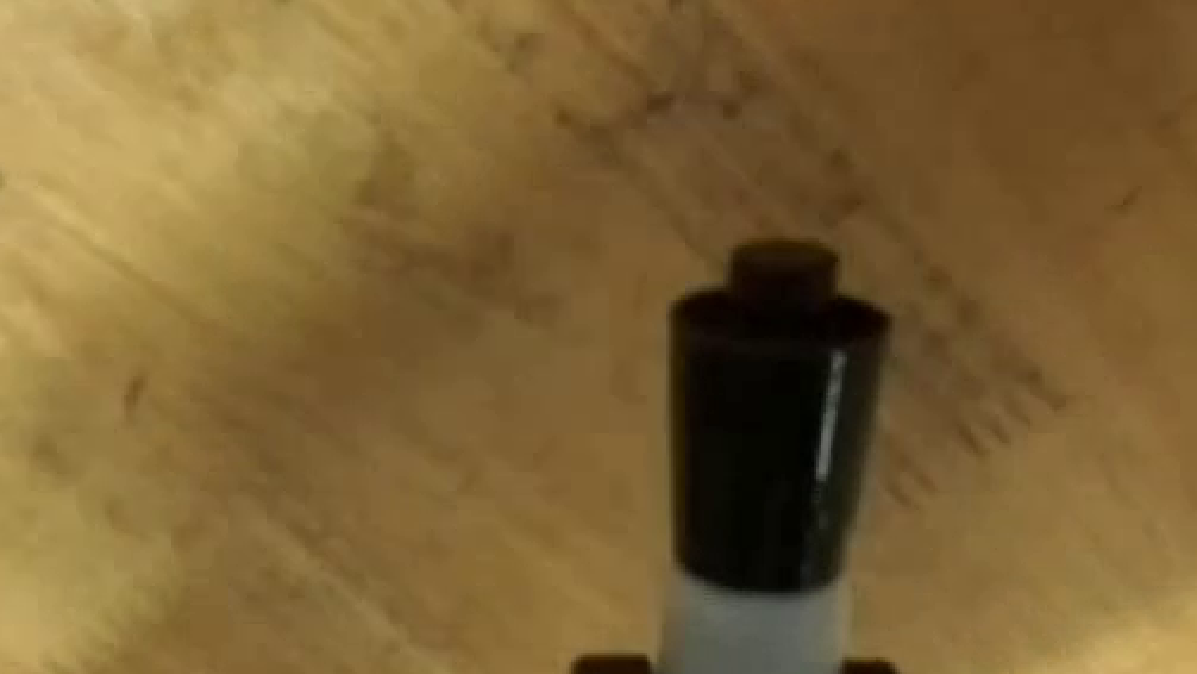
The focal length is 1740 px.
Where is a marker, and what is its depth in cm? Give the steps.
Pixel: (772, 334)
Edges: (668, 594), (845, 617)
Span in the image = sqrt((845 - 668)^2 + (617 - 594)^2) = 178 px
Real span: about 1.6 cm
Distance = focal length * real span / span in the image = 1740 * 1.6 / 178 = 15.6 cm
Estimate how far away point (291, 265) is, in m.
0.189
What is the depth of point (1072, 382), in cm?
19.7
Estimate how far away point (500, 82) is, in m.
0.180
